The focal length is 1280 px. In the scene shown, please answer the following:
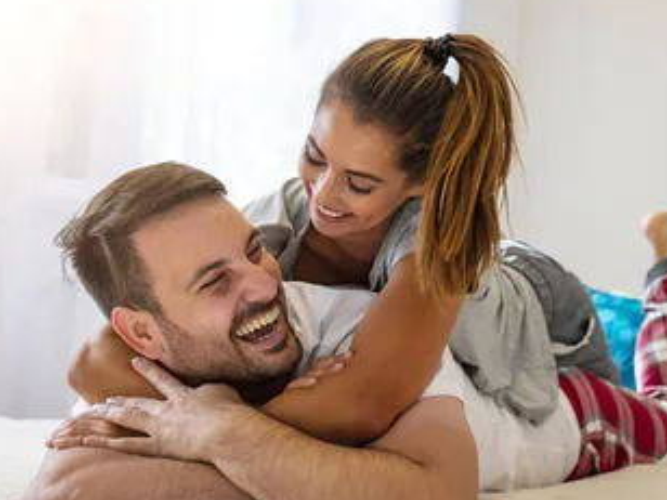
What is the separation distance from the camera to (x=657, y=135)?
373cm

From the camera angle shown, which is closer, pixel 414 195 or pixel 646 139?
pixel 414 195

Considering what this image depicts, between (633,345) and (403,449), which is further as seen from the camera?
(633,345)

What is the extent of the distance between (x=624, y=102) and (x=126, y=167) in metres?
1.56

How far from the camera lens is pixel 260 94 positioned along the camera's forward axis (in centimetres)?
347

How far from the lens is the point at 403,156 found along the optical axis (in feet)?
5.70

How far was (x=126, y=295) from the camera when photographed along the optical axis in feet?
5.13

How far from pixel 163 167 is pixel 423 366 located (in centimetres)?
41

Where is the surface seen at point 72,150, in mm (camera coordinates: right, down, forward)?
(-618, -238, 3080)

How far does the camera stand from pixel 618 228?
150 inches

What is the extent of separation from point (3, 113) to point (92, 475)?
5.36 ft

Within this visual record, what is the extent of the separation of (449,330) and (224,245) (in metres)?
0.29

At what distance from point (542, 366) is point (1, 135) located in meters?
1.54

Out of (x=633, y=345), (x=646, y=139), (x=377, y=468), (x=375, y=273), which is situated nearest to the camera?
(x=377, y=468)

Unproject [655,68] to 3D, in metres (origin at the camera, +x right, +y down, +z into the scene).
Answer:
(0.96, -0.54, 3.75)

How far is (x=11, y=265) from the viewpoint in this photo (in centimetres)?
296

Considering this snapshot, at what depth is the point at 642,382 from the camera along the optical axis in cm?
258

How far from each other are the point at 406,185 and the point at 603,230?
2206 mm

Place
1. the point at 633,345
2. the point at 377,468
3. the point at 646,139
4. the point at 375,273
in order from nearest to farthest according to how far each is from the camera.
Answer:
the point at 377,468, the point at 375,273, the point at 633,345, the point at 646,139

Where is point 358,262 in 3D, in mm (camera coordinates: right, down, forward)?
(38, 20, 1941)

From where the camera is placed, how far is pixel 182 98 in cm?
328

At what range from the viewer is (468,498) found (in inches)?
56.6

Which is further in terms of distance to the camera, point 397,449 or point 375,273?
point 375,273
